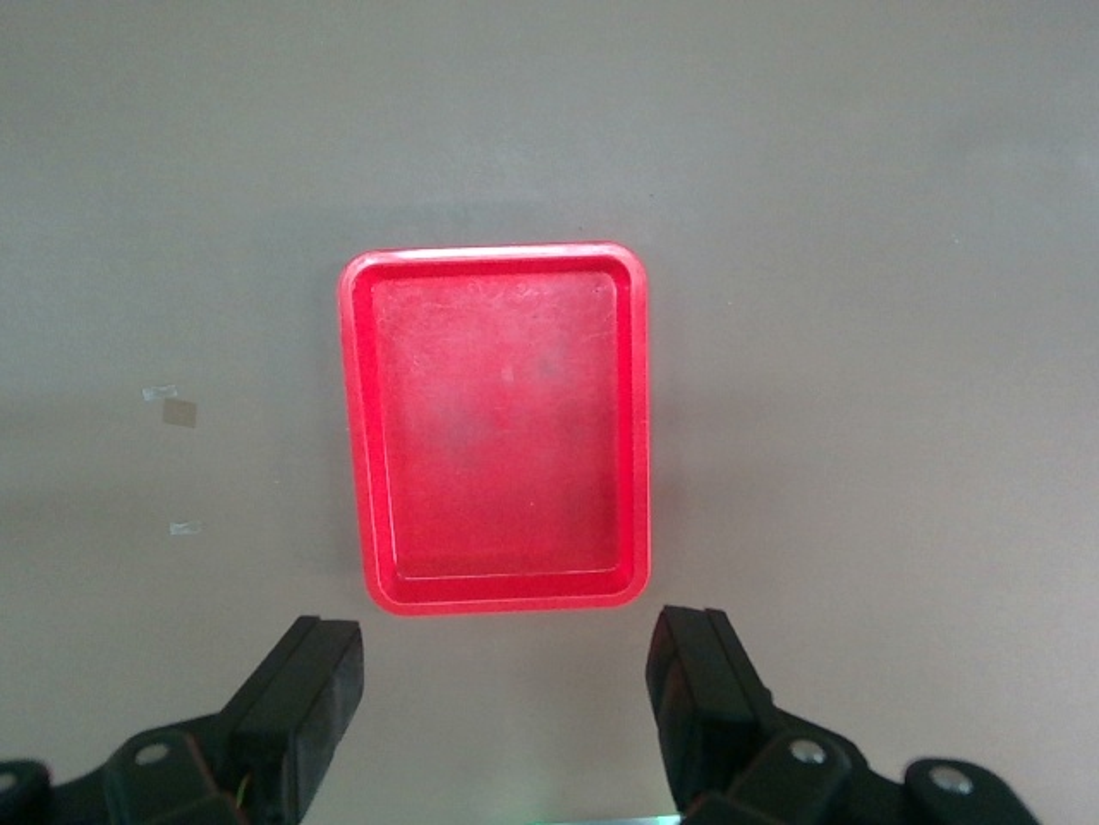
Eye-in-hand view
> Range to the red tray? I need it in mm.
I'd say 607 millimeters.
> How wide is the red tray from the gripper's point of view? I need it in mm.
Just about 264 millimeters.
